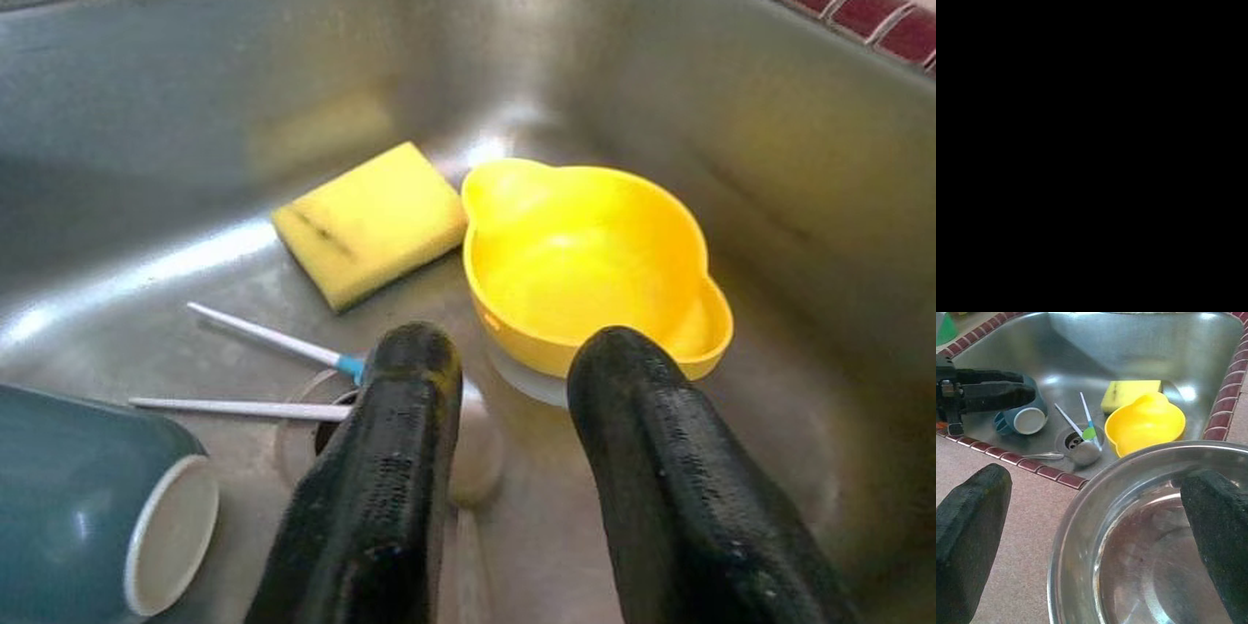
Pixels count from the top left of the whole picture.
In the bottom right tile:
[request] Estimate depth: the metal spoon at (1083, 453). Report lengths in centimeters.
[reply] I'd say 42.2 centimeters.
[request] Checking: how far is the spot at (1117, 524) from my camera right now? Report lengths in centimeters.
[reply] About 14.9 centimeters.
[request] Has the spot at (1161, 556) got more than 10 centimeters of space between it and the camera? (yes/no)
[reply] Yes.
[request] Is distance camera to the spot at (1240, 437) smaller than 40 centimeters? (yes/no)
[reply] Yes.
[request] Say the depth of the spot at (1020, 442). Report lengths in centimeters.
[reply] About 45.4 centimeters.
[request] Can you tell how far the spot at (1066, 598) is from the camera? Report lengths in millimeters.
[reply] Looks like 118 millimeters.
